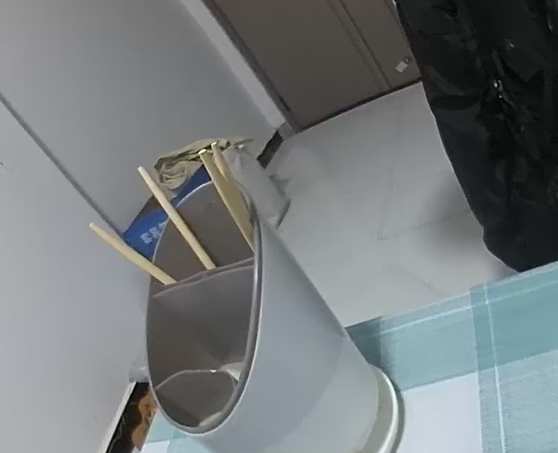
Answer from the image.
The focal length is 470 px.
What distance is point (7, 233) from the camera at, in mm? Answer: About 1171 mm.
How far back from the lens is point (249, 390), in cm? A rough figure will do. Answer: Around 20 cm.
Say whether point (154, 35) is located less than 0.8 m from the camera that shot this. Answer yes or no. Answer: No
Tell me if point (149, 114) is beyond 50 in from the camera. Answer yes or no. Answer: Yes
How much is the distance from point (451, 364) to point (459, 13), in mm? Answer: Just about 276 mm.
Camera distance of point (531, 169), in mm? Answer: Approximately 387 mm.
